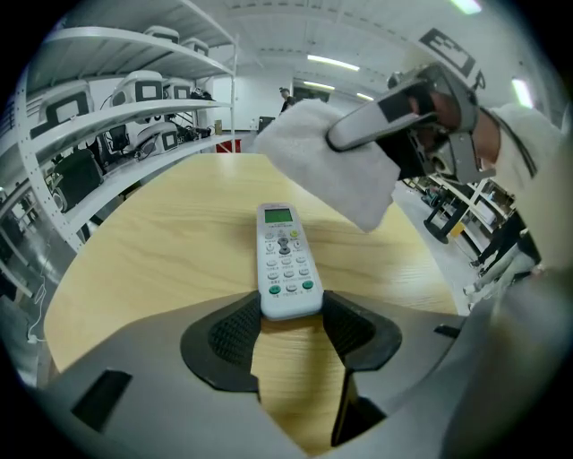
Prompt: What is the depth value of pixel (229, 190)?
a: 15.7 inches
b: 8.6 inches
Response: b

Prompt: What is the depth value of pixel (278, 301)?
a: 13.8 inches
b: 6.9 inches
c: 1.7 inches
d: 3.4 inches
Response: d

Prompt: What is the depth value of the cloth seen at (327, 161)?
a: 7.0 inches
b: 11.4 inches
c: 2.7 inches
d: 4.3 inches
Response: d

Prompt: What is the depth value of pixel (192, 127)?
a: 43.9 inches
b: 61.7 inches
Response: a

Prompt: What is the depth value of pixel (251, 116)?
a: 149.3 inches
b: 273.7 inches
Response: a

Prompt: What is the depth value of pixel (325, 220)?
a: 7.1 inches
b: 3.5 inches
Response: a

